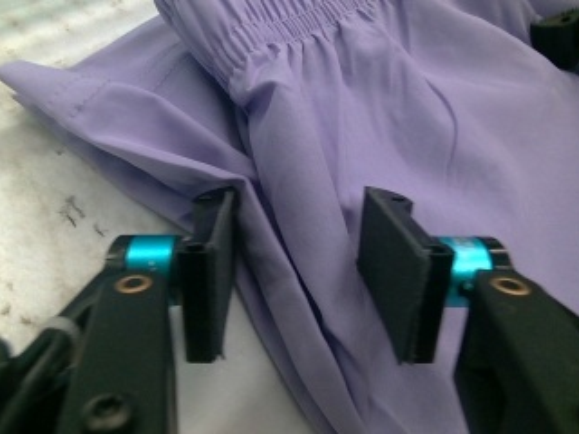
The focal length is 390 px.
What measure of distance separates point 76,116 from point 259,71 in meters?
0.049

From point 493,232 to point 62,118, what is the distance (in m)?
0.123

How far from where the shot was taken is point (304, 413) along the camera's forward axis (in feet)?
0.289

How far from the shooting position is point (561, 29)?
176mm

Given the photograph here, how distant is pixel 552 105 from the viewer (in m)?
0.165

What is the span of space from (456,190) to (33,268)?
12.4 cm

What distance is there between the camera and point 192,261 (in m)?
0.069

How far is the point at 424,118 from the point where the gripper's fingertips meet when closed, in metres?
0.058

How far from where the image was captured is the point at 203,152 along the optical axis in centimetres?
10.2

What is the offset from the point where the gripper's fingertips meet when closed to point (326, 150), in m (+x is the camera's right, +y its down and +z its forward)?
(0.008, -0.025, 0.001)

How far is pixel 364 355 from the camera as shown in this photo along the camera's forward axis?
89 millimetres

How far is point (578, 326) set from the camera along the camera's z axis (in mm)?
67

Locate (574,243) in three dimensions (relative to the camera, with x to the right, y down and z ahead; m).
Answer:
(0.093, 0.009, 0.135)

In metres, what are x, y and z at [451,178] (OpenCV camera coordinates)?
(0.051, -0.012, 0.128)

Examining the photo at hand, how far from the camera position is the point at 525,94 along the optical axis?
6.26 inches

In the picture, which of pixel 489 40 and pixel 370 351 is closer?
pixel 370 351

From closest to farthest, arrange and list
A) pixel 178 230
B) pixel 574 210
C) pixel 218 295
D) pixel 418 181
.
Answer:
pixel 218 295 → pixel 178 230 → pixel 418 181 → pixel 574 210

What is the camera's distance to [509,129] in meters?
0.150

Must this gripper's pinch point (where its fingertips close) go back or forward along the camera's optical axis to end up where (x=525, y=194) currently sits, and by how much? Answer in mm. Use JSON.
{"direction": "forward", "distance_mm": 24}

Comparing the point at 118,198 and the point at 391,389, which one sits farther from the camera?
the point at 118,198

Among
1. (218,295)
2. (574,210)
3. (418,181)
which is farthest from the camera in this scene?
(574,210)

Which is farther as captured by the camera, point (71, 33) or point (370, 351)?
point (71, 33)

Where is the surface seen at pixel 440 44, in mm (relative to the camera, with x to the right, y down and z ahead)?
(60, -69, 160)

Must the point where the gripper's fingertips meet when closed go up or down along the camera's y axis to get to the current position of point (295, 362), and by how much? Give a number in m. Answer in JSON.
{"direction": "down", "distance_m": 0.026}

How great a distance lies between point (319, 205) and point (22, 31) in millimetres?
125

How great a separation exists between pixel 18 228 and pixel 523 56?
0.628ft

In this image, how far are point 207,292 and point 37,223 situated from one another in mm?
61
